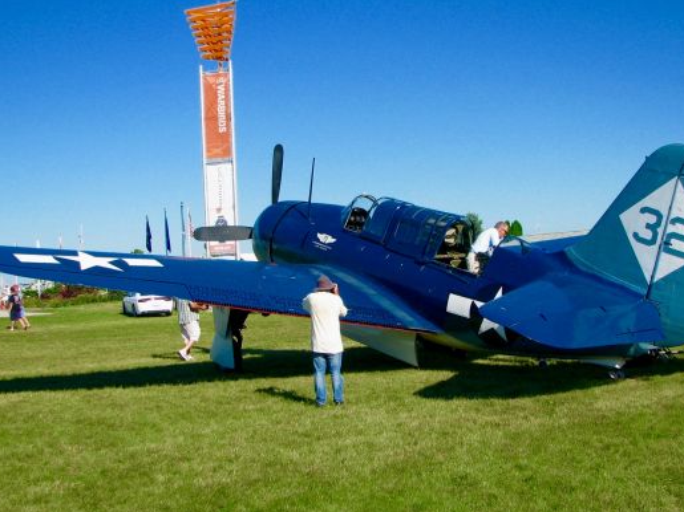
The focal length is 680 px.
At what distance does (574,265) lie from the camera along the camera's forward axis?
8.03m

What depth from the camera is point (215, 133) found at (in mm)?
42278

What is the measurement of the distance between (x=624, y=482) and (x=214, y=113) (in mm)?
40794

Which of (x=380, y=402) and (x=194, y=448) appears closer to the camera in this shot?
(x=194, y=448)

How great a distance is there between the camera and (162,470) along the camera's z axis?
5.33 meters

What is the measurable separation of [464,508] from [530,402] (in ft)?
10.6

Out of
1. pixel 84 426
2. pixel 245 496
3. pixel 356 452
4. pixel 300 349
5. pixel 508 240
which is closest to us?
pixel 245 496

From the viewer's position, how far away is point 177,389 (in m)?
9.07

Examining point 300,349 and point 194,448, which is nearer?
point 194,448

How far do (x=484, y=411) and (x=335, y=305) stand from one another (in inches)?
78.6

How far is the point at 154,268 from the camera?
984 centimetres

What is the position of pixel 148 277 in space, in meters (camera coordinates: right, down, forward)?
(-2.67, 0.30, 9.44)

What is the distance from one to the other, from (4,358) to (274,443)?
10.6m

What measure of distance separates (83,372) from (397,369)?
527cm

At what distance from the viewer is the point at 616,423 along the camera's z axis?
6072mm

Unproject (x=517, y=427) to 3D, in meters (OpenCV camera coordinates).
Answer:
(1.59, 1.56, 6.11)

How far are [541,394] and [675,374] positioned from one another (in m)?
2.11

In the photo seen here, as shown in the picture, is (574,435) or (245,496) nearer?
(245,496)

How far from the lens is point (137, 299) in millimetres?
31127

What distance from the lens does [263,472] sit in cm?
514

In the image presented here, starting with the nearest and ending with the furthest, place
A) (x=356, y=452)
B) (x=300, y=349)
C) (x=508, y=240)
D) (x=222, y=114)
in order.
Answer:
(x=356, y=452) → (x=508, y=240) → (x=300, y=349) → (x=222, y=114)

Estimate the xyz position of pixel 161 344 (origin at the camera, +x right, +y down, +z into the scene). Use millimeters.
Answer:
(-4360, 2136, 16543)

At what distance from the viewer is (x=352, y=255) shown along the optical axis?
10.9 metres
